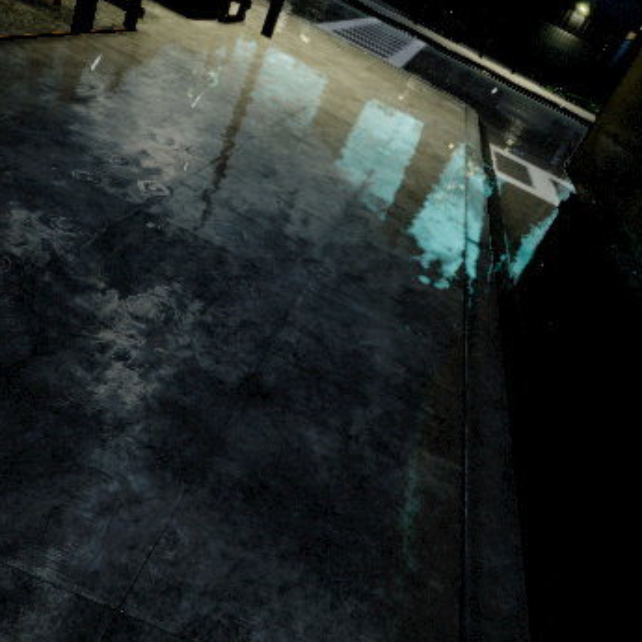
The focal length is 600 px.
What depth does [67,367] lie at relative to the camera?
284cm

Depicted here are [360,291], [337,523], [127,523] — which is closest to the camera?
[127,523]

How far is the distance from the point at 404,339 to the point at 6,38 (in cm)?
477

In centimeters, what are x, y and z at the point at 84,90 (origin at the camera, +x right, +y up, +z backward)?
(-212, 211, -555)

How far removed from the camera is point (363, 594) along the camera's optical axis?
8.01 ft

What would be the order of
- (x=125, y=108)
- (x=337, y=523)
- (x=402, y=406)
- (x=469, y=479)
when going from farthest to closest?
(x=125, y=108), (x=402, y=406), (x=469, y=479), (x=337, y=523)

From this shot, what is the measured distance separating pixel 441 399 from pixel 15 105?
3922 mm

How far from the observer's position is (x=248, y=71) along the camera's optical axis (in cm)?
851

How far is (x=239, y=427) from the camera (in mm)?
2925

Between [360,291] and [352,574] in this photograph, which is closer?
[352,574]

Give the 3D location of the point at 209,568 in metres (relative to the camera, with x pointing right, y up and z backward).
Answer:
(-0.40, -0.91, -2.30)

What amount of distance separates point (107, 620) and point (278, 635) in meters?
0.58

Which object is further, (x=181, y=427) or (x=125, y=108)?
(x=125, y=108)

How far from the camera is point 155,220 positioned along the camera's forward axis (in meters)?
4.17

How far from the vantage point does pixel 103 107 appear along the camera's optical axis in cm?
541

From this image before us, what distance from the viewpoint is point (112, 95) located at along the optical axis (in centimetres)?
571

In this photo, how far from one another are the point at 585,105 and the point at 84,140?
39292 millimetres

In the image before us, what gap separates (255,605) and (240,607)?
55mm

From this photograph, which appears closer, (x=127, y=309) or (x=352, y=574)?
(x=352, y=574)

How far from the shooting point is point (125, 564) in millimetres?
2209

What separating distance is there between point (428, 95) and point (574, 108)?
21.4m

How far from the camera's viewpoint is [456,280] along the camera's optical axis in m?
5.38

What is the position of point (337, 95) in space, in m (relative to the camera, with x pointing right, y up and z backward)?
(0.30, 3.69, -9.59)
